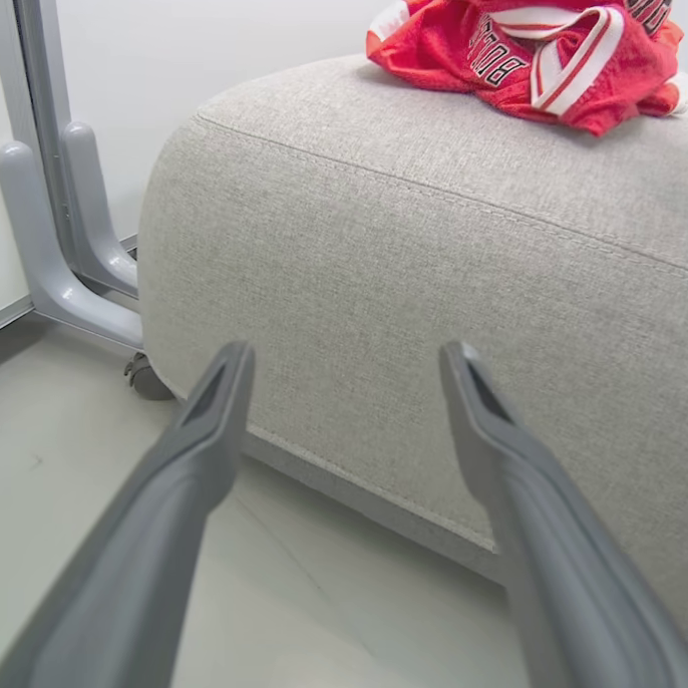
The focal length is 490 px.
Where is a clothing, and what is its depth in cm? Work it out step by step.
Position in the image: (524, 45)
Edges: (366, 56), (676, 56)
Size in pixels = 676 - 366 = 310 px
Real size ≈ 19.2 cm
Depth = focal length * real size / size in pixels = 490 * 19.2 / 310 = 30.3 cm
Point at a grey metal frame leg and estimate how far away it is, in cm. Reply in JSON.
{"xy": [43, 226], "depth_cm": 51.4}
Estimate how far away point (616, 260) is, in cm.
23.6
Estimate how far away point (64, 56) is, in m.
0.480
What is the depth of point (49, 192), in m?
0.520
